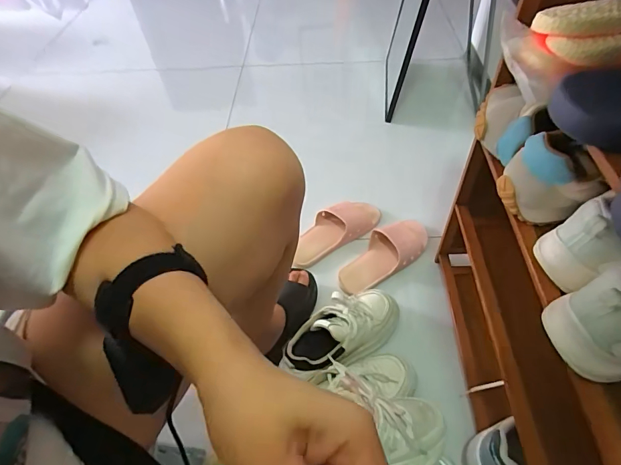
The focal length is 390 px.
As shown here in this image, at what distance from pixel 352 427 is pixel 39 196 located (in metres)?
0.235

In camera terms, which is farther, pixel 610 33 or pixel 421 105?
pixel 421 105

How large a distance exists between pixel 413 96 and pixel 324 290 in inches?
35.14

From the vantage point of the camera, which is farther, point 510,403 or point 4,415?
point 510,403

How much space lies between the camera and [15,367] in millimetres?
268

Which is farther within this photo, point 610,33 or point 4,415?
point 610,33

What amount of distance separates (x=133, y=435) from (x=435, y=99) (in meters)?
1.332

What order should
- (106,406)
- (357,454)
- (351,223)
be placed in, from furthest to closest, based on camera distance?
(351,223), (106,406), (357,454)

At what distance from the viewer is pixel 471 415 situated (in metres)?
0.616

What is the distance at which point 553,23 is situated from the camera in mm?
337

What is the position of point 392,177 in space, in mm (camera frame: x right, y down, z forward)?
(228, -153, 1054)

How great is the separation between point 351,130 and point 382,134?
0.293ft

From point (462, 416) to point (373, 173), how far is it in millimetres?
648

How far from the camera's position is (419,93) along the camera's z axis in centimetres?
136.6

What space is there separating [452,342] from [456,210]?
25.7 cm

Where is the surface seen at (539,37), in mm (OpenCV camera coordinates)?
(216, -184, 350)

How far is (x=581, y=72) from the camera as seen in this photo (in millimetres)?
325

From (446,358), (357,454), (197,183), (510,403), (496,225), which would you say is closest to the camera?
(357,454)

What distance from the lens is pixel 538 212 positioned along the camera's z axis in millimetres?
442

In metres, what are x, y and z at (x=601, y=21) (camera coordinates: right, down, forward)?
(0.260, -0.189, 0.328)

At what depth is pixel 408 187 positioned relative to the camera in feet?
3.415

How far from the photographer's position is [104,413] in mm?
360

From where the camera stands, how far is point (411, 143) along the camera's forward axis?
1.071m
